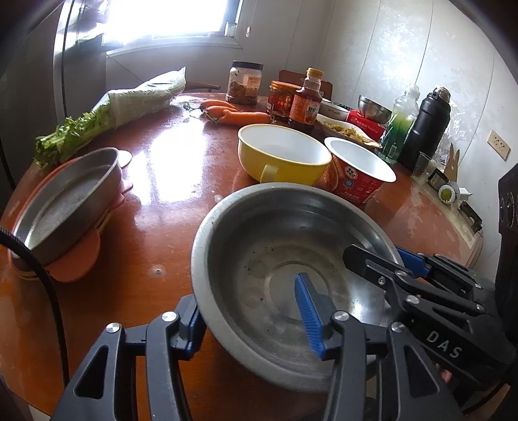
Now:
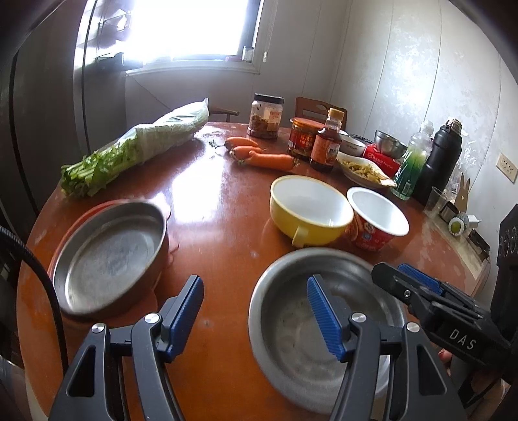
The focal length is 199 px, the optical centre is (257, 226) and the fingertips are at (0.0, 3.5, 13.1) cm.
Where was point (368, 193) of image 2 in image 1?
[349, 143]
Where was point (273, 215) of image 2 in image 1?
[241, 158]
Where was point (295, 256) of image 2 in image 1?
[259, 187]
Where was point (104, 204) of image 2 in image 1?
[68, 162]
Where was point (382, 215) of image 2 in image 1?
[365, 166]
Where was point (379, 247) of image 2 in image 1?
[364, 198]
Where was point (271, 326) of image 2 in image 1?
[231, 273]
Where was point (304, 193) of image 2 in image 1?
[278, 141]
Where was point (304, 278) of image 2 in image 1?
[272, 217]
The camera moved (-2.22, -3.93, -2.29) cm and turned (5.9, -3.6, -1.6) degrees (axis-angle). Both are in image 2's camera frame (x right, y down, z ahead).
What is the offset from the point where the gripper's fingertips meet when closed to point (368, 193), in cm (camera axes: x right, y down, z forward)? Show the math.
In image 1: (349, 143)
Lens distortion: too large to triangulate
Depth by eye ~ 28.3 cm
Right of the camera ~ 18.1 cm
Down from the camera ~ -5.4 cm
Offset = (right, down, depth) - fingertips = (18.1, -5.4, 28.3) - (0.0, 3.5, 13.1) = (18.1, -8.9, 15.2) cm
Between the fingers? no
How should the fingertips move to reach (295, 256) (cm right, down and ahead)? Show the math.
In image 1: (259, 187)
Lens distortion: small
With the camera's turn undone = (259, 187) rotated by (-5.9, 3.6, 1.6) degrees = (272, 208)
Shift in y = 208 - 256 = -48 px
Pixels from centre = 208 - 226 = -18 px
Depth = (focal length * move down - pixels from centre * move ahead) / shift = (199 * (-3.93) - (-18) * (-2.29)) / (-48) = (-782.07 - 41.22) / (-48) = -823.29 / (-48) = 17.2 cm
Right of the camera = (x - centre x) * depth / focal length = (295 - 257) * 17.2 / 199 = 3.3 cm
Down from the camera = (y - centre y) * depth / focal length = (256 - 226) * 17.2 / 199 = 2.6 cm
Offset = (right, down, depth) - fingertips = (3.3, 2.6, 17.2) - (0.0, 3.5, 13.1) = (3.3, -0.9, 4.1) cm
Between the fingers? no
